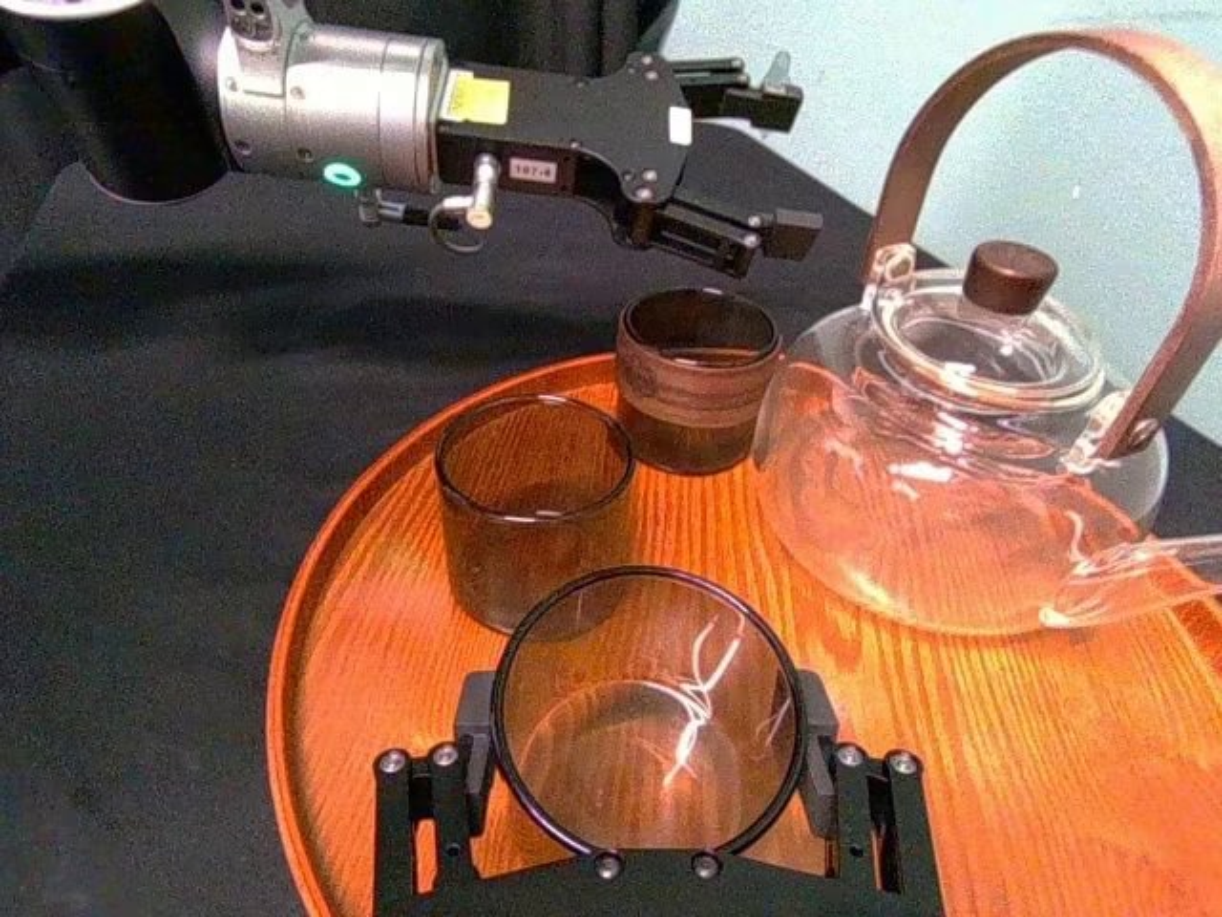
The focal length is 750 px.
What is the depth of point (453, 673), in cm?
24.9
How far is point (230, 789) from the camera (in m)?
0.219
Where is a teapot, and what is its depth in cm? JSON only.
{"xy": [951, 453], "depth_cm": 24.0}
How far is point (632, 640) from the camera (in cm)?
20.0
